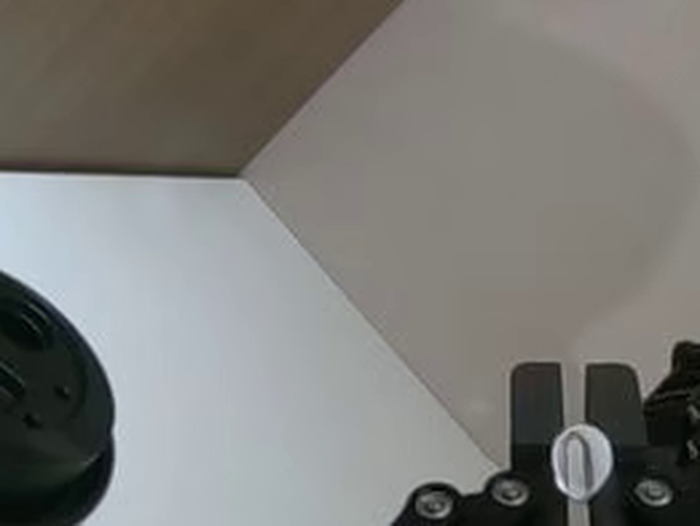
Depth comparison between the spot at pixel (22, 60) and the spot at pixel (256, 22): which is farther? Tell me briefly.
Probably the spot at pixel (256, 22).

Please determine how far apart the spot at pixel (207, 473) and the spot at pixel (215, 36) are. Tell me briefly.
Around 259 millimeters.

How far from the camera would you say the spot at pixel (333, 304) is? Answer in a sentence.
I'd say 794 millimeters.

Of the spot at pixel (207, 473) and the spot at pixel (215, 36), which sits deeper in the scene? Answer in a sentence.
That's the spot at pixel (215, 36).

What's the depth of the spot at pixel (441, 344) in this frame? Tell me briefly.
Looks like 789 millimeters.

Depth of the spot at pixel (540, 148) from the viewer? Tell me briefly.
730 millimeters, roughly.

